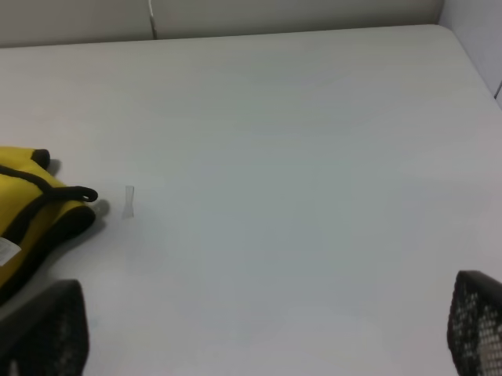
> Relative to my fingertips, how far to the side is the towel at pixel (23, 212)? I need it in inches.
left by 7.0 inches
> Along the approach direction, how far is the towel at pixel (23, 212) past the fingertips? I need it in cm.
roughly 25.5 centimeters
